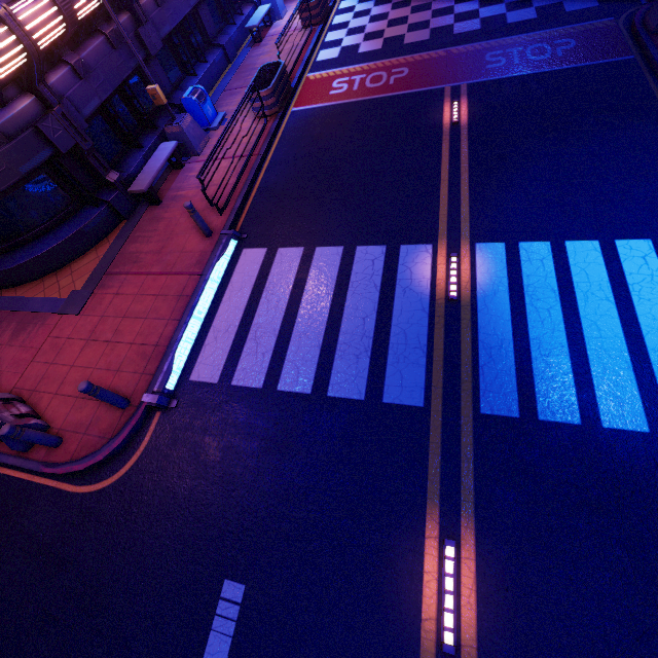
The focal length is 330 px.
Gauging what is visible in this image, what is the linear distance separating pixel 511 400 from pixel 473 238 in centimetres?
371

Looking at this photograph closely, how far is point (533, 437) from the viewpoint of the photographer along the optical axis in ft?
16.6

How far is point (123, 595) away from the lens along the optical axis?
17.2ft

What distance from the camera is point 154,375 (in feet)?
23.4

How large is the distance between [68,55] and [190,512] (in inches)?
472

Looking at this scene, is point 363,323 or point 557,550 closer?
point 557,550

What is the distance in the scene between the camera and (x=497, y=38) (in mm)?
11469

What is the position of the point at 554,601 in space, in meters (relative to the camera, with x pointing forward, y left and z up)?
(4.11, -2.82, -3.41)

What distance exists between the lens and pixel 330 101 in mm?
11906

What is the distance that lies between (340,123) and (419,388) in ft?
31.1

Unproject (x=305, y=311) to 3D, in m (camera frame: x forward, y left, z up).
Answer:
(7.32, 0.51, 0.40)

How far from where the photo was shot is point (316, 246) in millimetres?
8281

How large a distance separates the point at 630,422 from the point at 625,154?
638 cm

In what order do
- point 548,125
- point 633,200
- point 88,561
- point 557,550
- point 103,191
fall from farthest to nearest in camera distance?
point 103,191, point 548,125, point 633,200, point 88,561, point 557,550

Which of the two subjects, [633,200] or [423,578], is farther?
[633,200]

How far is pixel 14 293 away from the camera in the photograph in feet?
32.5

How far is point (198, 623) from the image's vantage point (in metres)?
4.84

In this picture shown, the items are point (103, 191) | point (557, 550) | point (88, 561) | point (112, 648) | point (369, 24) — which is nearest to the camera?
point (557, 550)

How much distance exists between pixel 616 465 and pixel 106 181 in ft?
44.9

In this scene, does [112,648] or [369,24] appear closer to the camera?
[112,648]

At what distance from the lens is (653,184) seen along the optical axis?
6922 millimetres

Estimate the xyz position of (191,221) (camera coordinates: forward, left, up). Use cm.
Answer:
(973, 406, 318)

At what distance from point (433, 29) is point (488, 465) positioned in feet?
52.8
